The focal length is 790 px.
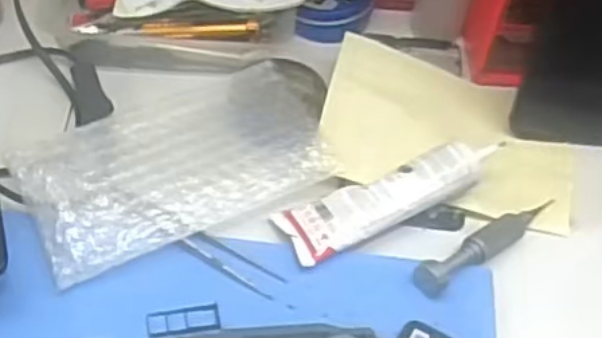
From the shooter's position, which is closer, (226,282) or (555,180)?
(226,282)

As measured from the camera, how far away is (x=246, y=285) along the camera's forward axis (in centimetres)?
41.2

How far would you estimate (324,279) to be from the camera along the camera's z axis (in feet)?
1.37

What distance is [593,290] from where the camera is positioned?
442 mm

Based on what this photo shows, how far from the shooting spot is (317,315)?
0.40 metres

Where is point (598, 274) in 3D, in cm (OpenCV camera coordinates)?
(16.0, 5.8, 44.8)

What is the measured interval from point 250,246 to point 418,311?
9.3 centimetres

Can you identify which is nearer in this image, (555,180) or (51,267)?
(51,267)

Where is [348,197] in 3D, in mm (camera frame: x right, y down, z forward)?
(26, 16, 444)

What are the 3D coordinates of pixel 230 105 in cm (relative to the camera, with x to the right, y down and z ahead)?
(-4.2, -3.8, 46.9)

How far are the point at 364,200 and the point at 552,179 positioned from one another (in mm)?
126

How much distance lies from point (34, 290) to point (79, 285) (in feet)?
0.08

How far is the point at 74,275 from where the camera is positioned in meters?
0.40

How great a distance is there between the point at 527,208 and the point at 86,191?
250 millimetres

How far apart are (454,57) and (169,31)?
19.4 cm

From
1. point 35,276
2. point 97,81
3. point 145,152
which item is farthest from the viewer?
point 97,81

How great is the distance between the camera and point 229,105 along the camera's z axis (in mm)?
469

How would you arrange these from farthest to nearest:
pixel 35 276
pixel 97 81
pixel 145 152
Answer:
1. pixel 97 81
2. pixel 145 152
3. pixel 35 276

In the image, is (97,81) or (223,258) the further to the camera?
(97,81)

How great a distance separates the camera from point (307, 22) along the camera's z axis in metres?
0.55

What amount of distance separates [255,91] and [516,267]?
18.0 cm

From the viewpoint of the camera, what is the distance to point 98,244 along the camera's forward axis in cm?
40.1

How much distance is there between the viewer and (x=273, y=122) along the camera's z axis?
0.47 m
